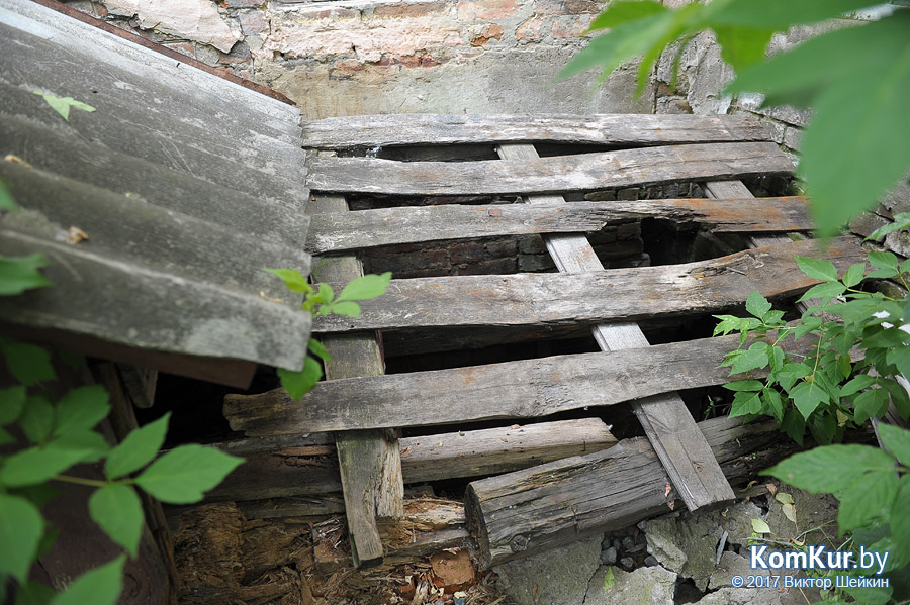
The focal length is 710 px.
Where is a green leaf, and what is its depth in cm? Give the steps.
Position in the image: (830, 467)
Endpoints: (764, 474), (893, 459)
Size in pixels = sqrt((893 - 764)^2 + (474 - 459)^2) = 130 px
Physical size: about 12.4 cm
Depth = focal length * physical size / size in pixels = 710 * 12.4 / 130 = 67.7 cm
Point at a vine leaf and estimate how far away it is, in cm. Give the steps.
Position in the image: (186, 473)
Endpoints: (140, 486), (243, 459)
Size in pixels = sqrt((243 - 140)^2 + (486 - 459)^2) = 106 px
Physical size: about 8.9 cm
Depth = focal length * physical size / size in pixels = 710 * 8.9 / 106 = 59.6 cm
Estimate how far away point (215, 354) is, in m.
0.636
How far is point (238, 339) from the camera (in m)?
0.653
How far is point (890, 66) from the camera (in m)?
0.440
